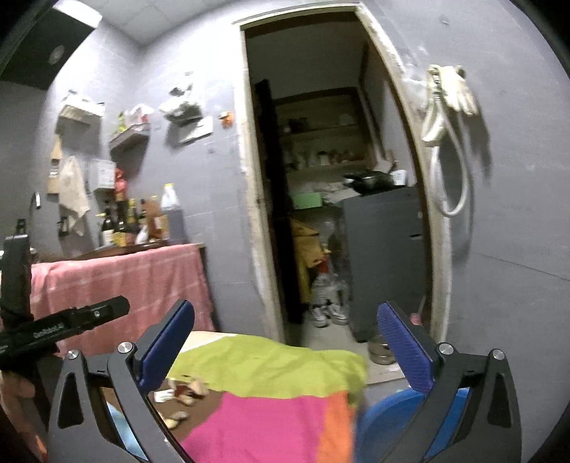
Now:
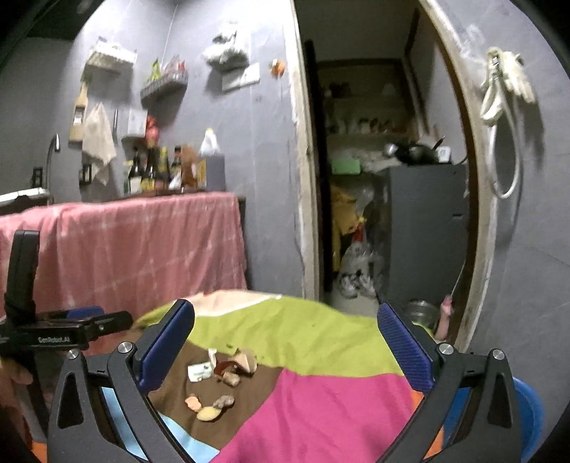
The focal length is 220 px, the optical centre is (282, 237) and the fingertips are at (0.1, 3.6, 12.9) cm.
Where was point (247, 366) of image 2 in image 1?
[198, 391]
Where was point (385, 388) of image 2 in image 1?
[303, 408]
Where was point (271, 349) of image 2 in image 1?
[219, 377]
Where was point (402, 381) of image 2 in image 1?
[318, 403]
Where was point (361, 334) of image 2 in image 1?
[293, 364]
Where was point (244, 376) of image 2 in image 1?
[196, 398]
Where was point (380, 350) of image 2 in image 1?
[305, 377]
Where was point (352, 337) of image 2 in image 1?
[286, 366]
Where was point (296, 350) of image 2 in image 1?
[239, 377]
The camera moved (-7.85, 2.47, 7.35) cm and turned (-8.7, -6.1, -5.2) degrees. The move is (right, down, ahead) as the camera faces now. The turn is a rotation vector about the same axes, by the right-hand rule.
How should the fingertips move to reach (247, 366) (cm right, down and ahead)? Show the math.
Match in image 1: (198, 391)
Lens distortion: too large to triangulate
Estimated depth: about 23.8 cm
Right of the camera: about -4.4 cm
Down from the camera: about 16.2 cm
From the fingertips = (right, down, depth) - fingertips = (-4.4, 16.2, 23.8) - (0.1, 3.6, 12.9) = (-4.5, 12.6, 10.9) cm
Between the fingers? no
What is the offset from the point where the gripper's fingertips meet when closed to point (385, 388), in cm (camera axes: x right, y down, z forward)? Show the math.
Match in image 1: (303, 408)
Lens distortion: too large to triangulate
Estimated depth: about 17.8 cm
Right of the camera: about 11.4 cm
Down from the camera: about 16.6 cm
From the fingertips = (right, down, depth) - fingertips = (11.4, 16.6, 17.8) - (0.1, 3.6, 12.9) = (11.3, 13.0, 4.9) cm
Between the fingers? no
